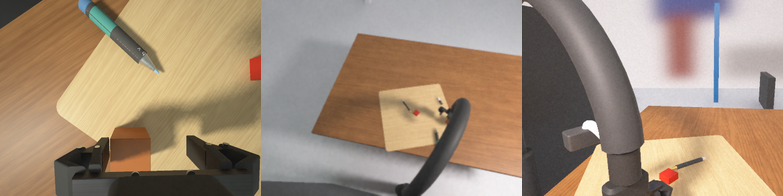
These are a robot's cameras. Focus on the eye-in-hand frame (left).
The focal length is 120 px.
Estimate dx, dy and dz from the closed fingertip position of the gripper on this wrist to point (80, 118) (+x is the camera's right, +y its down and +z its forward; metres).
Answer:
(-0.089, -0.026, 0.030)

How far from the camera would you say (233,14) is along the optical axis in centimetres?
15.9

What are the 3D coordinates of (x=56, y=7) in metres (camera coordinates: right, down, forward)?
(-0.100, -0.123, 0.158)

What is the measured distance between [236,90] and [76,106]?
0.223 metres

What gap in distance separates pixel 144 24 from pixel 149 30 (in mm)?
11

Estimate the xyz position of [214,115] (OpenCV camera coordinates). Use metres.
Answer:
(0.117, 0.024, 0.162)

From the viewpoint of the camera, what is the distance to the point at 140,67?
0.522 ft

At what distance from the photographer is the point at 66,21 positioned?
0.520 feet

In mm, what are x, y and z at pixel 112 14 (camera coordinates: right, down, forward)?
(-24, -114, 159)

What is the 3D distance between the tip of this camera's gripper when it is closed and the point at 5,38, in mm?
235

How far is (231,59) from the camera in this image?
160mm

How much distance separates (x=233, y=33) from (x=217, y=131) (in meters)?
0.137

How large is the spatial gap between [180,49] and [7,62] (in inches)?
9.36

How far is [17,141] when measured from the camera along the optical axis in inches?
6.35

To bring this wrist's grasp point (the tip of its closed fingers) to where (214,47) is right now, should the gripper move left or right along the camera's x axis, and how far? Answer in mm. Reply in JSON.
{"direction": "right", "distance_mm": 96}

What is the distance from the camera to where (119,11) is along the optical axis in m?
0.159

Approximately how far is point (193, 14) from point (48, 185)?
31.1cm

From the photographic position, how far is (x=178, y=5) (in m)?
0.158

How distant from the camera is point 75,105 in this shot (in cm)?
15.9

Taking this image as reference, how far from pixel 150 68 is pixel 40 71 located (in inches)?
5.87

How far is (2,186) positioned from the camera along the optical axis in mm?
163
